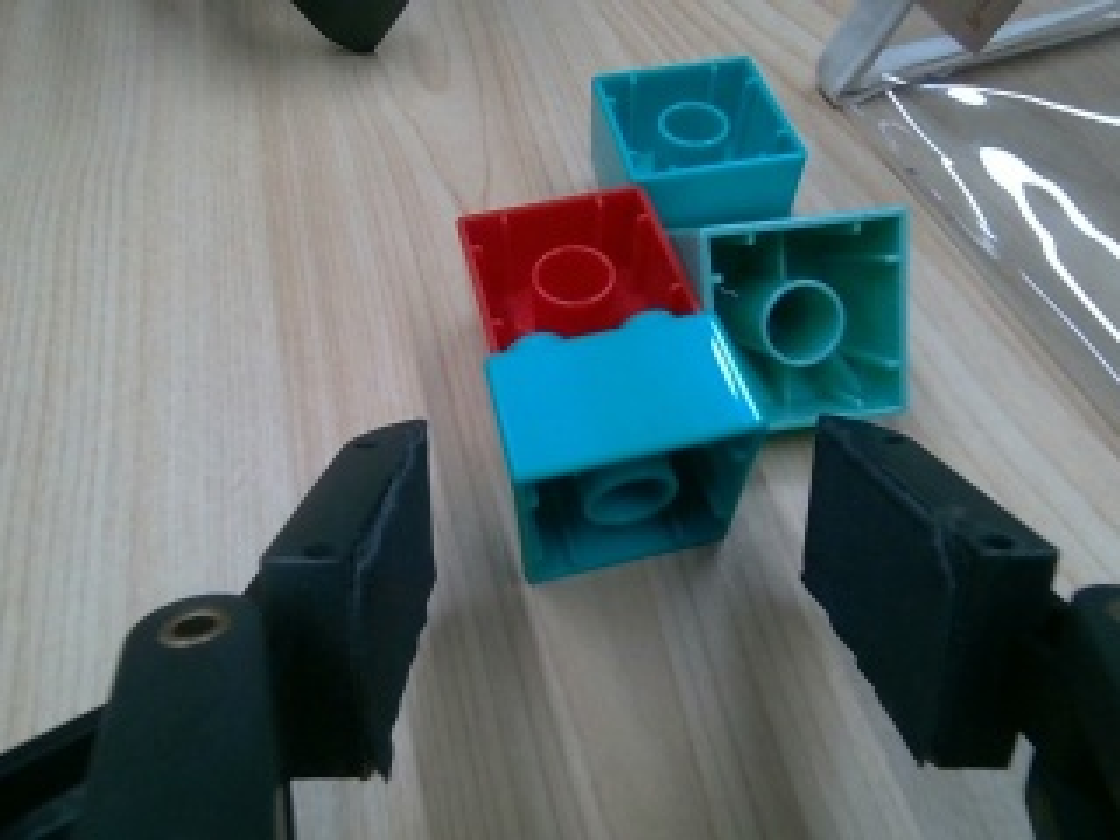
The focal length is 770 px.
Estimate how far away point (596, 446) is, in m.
0.090
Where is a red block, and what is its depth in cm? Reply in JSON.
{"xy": [572, 264], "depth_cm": 11.9}
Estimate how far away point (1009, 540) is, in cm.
6.5
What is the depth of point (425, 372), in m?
0.136
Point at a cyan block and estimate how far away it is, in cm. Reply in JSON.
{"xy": [624, 407], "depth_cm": 9.3}
